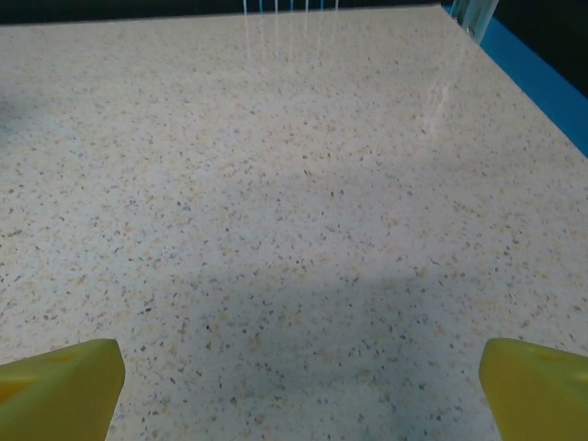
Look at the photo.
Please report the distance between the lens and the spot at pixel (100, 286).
19.4 cm
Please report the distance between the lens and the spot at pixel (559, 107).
31.7 cm
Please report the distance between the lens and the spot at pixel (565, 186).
24.8 cm
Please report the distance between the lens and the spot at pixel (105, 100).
29.8 cm
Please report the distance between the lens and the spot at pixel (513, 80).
34.2 cm
